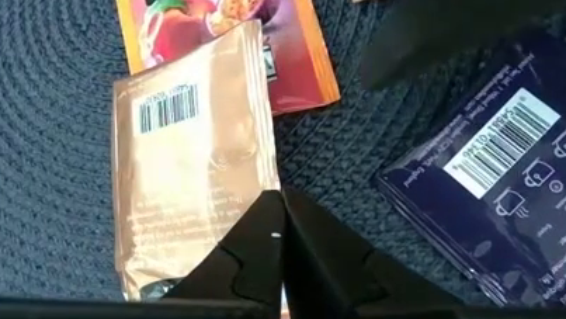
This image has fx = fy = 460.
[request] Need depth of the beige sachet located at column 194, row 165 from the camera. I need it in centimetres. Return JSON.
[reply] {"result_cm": 12.6}
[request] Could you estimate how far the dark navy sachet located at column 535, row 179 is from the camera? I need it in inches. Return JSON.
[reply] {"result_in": 5.2}
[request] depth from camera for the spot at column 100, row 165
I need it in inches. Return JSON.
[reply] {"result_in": 5.9}
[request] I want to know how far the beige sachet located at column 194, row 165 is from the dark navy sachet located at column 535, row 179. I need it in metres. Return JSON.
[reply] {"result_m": 0.093}
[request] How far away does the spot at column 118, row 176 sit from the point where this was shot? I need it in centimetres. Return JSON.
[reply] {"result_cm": 13.7}
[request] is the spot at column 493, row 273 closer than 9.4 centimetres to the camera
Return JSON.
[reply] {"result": false}
